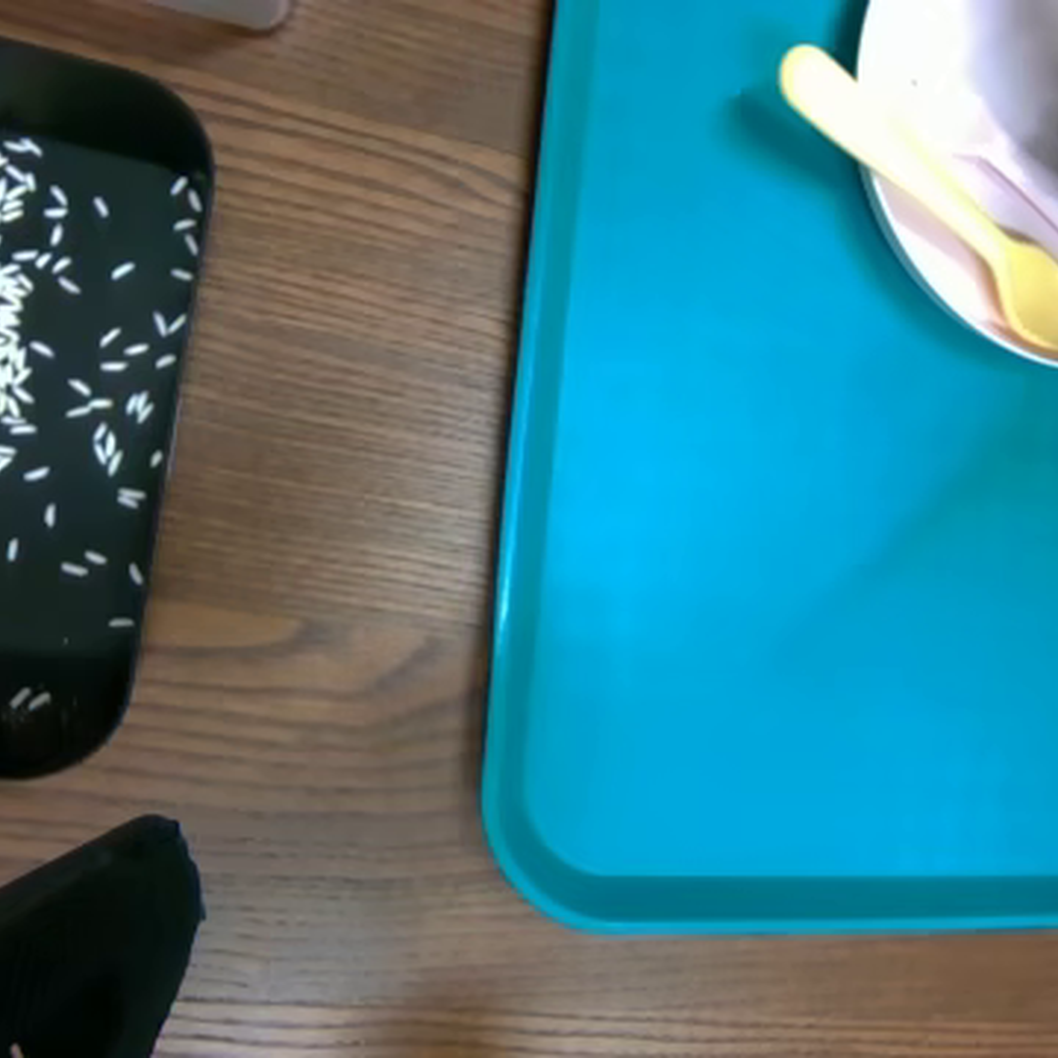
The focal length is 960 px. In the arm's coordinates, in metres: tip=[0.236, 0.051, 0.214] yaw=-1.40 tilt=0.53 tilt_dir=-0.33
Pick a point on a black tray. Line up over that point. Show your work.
Black tray: at (10, 621)
Going straight down, the gripper lands at: (460, 640)
Offset right in the picture ≈ -0.130 m
Offset up in the picture ≈ 0.008 m
Picture right, in the arm's axes = (cos(yaw), sin(yaw)) = (cos(-1.40), sin(-1.40)) = (0.170, -0.985)
Picture up, in the arm's axes = (-sin(yaw), cos(yaw)) = (0.985, 0.170)
Move = offset right × picture right + offset up × picture up = -0.130 × (0.170, -0.985) + 0.008 × (0.985, 0.170) = (-0.014, 0.129) m
New position = tip + move = (0.236, 0.051) + (-0.014, 0.129) = (0.222, 0.180) m
Length of the move = √((-0.014)² + 0.129²) = 0.130 m
Lined up to begin with (within 0.02 m)? 0.130 ≥ 0.02, so no
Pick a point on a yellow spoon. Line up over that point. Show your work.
Yellow spoon: at (1047, 307)
Going straight down, the gripper lands at: (460, 640)
Offset right in the picture ≈ 0.209 m
Offset up in the picture ≈ 0.120 m
Picture right, in the arm's axes = (cos(yaw), sin(yaw)) = (cos(-1.40), sin(-1.40)) = (0.170, -0.985)
Picture up, in the arm's axes = (-sin(yaw), cos(yaw)) = (0.985, 0.170)
Move = offset right × picture right + offset up × picture up = 0.209 × (0.170, -0.985) + 0.120 × (0.985, 0.170) = (0.154, -0.185) m
New position = tip + move = (0.236, 0.051) + (0.154, -0.185) = (0.390, -0.134) m
Length of the move = √(0.154² + (-0.185)²) = 0.241 m
Lined up to begin with (within 0.02 m)? 0.241 ≥ 0.02, so no
